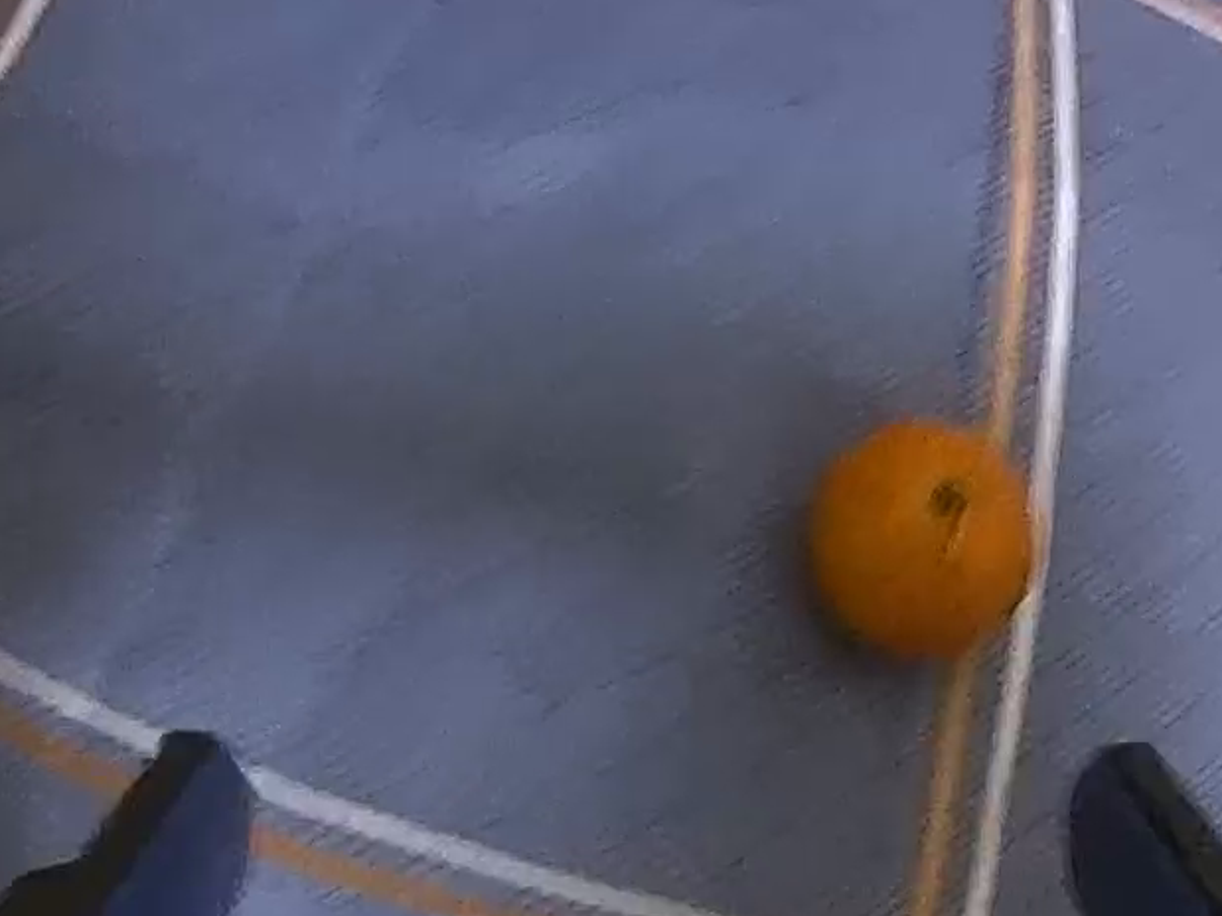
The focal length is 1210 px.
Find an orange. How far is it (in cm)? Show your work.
Pixel: (920, 535)
Edge pixels: (919, 419), (919, 662)
Size in pixels = 662 - 419 = 243 px
Physical size ~ 3.7 cm
Distance from the camera = focal length * physical size / size in pixels = 1210 * 3.7 / 243 = 18.4 cm
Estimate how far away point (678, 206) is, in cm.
21.1
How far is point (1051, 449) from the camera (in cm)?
21.0
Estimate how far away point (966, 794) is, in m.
0.183
